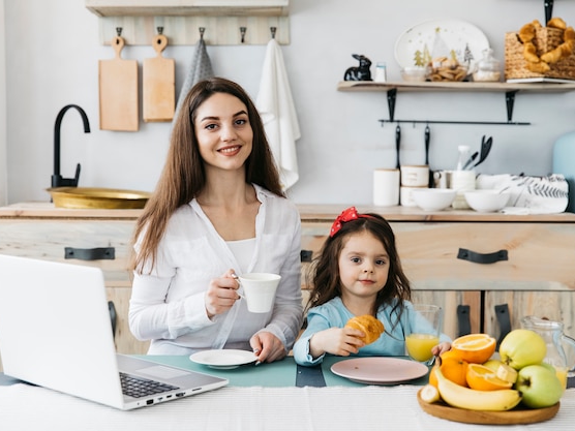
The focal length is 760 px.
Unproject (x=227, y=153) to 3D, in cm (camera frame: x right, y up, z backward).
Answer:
(-15, 15, -187)

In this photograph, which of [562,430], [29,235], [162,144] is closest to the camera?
[562,430]

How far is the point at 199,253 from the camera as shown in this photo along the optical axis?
186cm

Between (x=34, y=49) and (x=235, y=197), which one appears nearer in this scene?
(x=235, y=197)

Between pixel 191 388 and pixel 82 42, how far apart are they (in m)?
2.33

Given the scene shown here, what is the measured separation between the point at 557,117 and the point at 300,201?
46.6 inches

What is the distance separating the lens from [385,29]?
326 cm

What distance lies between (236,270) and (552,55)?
1.82 metres

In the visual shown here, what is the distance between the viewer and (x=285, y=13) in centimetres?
318

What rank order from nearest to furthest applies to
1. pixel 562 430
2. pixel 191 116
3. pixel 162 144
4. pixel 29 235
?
pixel 562 430
pixel 191 116
pixel 29 235
pixel 162 144

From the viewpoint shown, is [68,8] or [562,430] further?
[68,8]

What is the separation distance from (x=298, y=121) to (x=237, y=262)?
4.97ft

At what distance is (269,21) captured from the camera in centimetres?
323

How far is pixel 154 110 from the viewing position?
322cm

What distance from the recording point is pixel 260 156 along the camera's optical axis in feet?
6.67

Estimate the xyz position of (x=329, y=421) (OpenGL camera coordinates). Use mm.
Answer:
(65, -320, -1180)

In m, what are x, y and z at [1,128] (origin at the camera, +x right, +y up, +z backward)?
(-1.22, 0.37, -3.21)

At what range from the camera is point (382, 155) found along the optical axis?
331cm

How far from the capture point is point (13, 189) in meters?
3.28

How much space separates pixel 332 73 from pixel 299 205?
586mm

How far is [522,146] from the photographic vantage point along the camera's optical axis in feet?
10.9

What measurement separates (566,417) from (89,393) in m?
0.78
